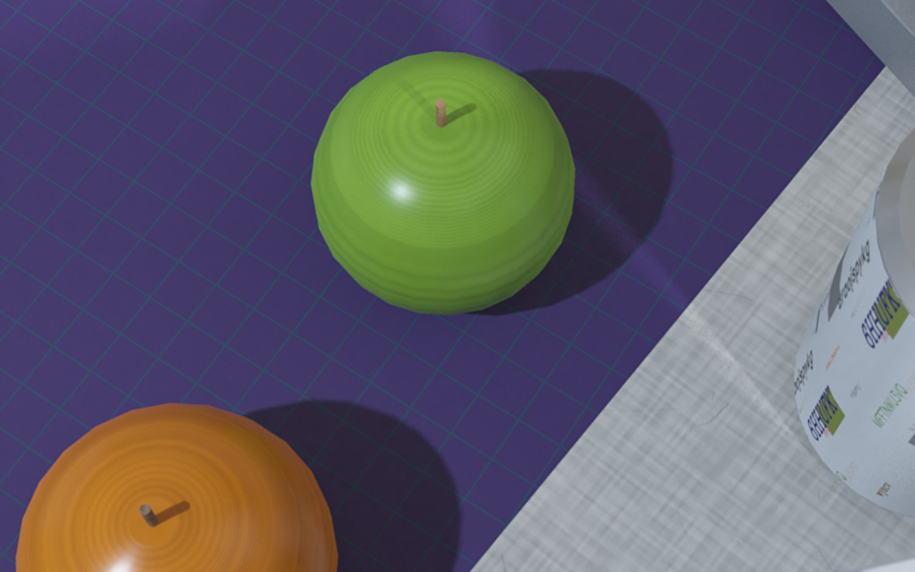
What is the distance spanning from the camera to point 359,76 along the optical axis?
0.502m

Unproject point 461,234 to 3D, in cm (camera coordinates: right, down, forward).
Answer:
(0.1, -1.3, 41.7)

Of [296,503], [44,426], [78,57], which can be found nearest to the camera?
[296,503]

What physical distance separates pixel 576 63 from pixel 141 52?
0.135 m

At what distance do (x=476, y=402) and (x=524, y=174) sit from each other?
0.073 m

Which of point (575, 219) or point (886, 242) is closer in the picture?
point (886, 242)

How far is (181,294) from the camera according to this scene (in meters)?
0.473

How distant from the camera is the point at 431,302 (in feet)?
1.427

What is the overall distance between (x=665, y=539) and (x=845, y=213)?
4.50 inches

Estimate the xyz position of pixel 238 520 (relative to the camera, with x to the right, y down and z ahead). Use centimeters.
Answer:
(-5.0, 5.4, 37.4)

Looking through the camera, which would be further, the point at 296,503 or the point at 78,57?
the point at 78,57

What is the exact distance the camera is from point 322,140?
438 mm

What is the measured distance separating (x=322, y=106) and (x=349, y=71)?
0.049 feet

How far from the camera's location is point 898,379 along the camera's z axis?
0.377m

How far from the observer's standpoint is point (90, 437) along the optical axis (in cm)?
39.3

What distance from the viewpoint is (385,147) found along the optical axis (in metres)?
0.419

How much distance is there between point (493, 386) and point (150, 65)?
0.491 feet

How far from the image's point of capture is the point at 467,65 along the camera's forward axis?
1.419 feet

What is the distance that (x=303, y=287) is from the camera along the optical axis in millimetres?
473

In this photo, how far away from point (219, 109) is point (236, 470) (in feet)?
0.503

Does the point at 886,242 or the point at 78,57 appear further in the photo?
the point at 78,57

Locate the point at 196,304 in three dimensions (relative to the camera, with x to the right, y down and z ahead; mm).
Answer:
(-76, 5, 472)

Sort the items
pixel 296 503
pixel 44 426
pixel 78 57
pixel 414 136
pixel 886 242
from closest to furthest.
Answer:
pixel 886 242 → pixel 296 503 → pixel 414 136 → pixel 44 426 → pixel 78 57
